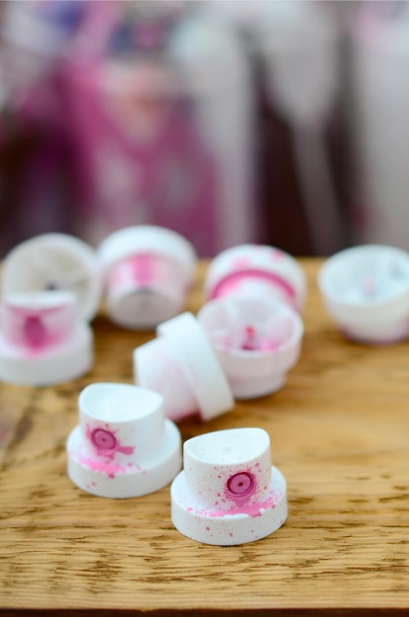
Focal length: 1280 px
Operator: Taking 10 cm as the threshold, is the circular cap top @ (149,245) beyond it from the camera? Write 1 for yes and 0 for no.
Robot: 1
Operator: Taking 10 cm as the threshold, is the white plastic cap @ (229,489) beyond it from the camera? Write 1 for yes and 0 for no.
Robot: 1
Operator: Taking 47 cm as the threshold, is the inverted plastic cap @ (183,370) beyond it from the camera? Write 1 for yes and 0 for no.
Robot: 0
